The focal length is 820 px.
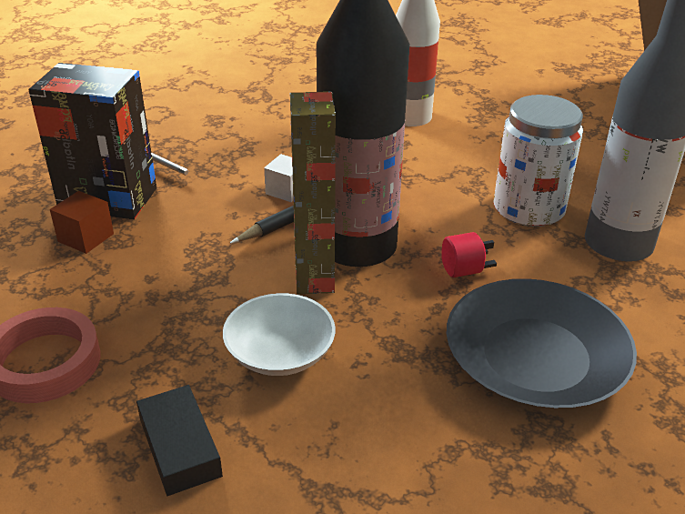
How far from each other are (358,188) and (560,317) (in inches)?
9.29

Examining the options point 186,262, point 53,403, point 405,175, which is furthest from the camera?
point 405,175

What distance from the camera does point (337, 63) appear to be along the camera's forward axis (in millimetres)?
741

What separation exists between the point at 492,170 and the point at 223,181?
339 millimetres

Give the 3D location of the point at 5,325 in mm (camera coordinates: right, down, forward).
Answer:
(-315, 64, 762)

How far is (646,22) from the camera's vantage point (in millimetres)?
1183

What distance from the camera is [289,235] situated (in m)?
0.920

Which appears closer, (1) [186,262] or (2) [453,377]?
(2) [453,377]

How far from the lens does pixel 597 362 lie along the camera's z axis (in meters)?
0.755

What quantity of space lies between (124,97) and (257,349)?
318 millimetres

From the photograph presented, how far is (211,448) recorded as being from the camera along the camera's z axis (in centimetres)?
64.9

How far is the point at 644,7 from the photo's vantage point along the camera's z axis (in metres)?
1.170

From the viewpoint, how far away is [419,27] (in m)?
1.039

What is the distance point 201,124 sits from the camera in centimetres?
112.4

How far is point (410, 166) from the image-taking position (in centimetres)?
104.0

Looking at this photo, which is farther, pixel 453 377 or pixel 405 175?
pixel 405 175

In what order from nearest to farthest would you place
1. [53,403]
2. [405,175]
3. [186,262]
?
[53,403] < [186,262] < [405,175]

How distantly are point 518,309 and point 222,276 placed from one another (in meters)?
0.307

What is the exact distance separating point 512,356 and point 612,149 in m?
0.243

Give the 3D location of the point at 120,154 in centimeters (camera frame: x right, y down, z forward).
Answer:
(-24.2, -11.2, 88.8)

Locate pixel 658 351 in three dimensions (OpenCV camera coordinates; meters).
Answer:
(0.300, 0.090, 0.778)

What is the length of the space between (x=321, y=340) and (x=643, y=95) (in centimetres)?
38.5
